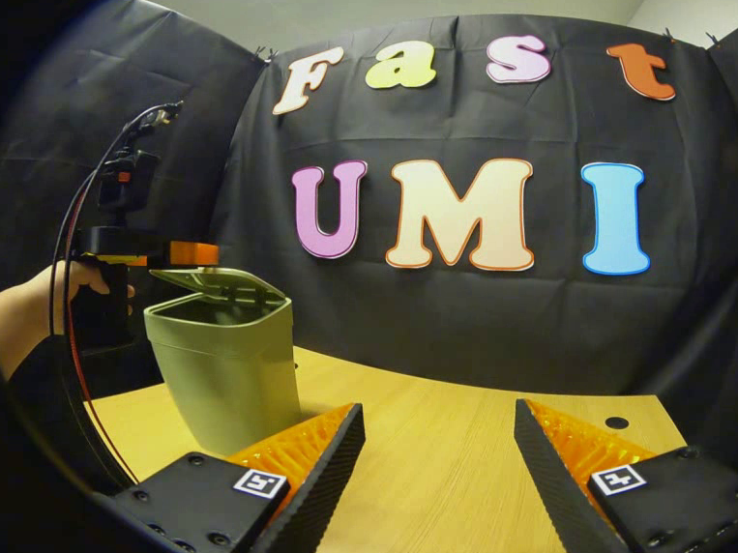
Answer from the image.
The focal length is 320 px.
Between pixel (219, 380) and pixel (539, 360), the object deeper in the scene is pixel (539, 360).
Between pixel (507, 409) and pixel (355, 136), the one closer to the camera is pixel (507, 409).
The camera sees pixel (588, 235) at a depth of 0.559 metres.
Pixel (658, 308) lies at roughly 0.473 metres from the camera.
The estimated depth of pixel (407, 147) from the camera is 0.772 metres.
